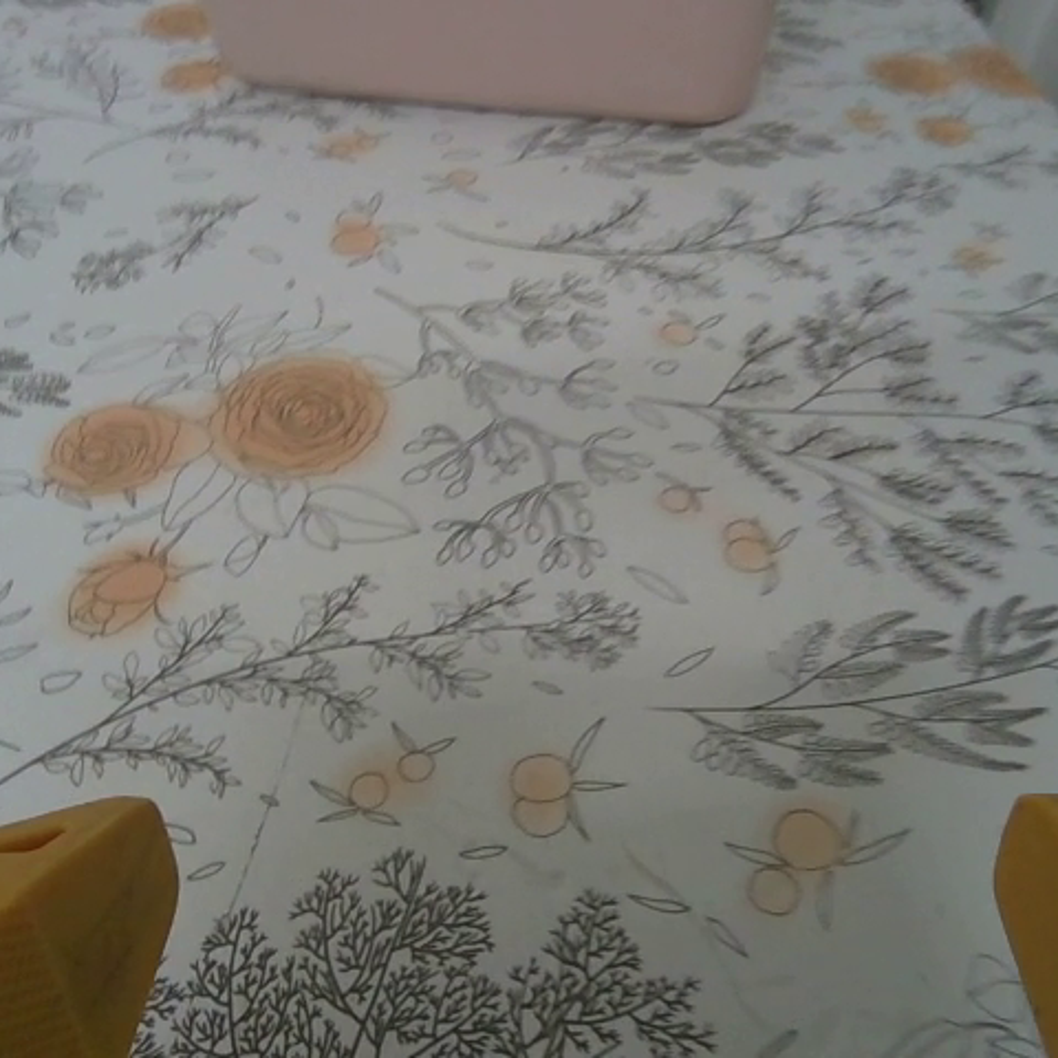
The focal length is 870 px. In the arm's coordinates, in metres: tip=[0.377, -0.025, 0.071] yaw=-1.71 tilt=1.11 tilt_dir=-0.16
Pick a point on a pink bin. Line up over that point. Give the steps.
Pink bin: at (653, 60)
Spot straight below the gripper: (570, 955)
Offset right in the image ≈ 0.024 m
Offset up in the image ≈ 0.241 m
Image right, in the arm's axes = (cos(yaw), sin(yaw)) = (cos(-1.71), sin(-1.71)) = (-0.139, -0.990)
Image up, in the arm's axes = (-sin(yaw), cos(yaw)) = (0.990, -0.139)
Move = offset right * image right + offset up * image up = 0.024 * (-0.139, -0.990) + 0.241 * (0.990, -0.139) = (0.235, -0.057) m
Goal = tip + move = (0.377, -0.025) + (0.235, -0.057) = (0.612, -0.082) m
Length of the move = sqrt(0.235^2 + (-0.057)^2) = 0.242 m
Lined up to begin with (within 0.02 m)? 0.242 >= 0.02, so no
